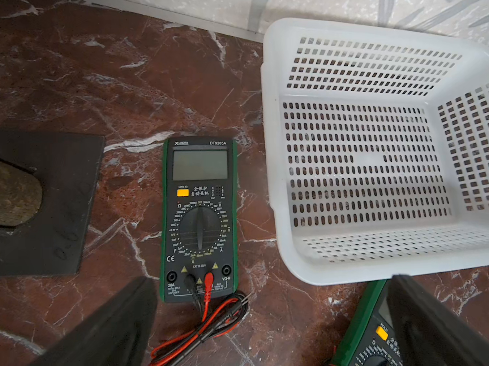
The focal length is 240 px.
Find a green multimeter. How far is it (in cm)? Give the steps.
Pixel: (199, 161)
Edge pixels: (163, 219), (235, 219)
Size in the image = 235 - 163 = 72 px
Real size: about 7.9 cm
Distance = focal length * real size / size in the image = 240 * 7.9 / 72 = 26.3 cm
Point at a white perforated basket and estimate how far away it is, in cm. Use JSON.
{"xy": [411, 184], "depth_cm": 36.8}
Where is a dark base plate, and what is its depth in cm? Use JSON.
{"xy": [40, 248], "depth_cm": 25.1}
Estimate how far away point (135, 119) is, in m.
0.32
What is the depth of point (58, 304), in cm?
24.4
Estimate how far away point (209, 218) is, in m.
0.28
